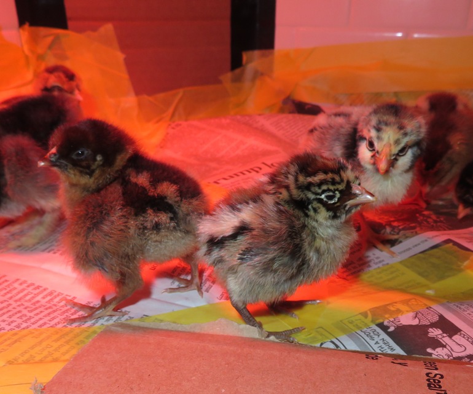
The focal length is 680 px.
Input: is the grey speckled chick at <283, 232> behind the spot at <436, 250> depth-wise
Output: No.
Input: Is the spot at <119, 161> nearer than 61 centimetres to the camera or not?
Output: Yes.
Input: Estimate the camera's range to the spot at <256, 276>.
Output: 26.1 centimetres or so.
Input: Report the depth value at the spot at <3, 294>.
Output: It's about 30.8 centimetres away.
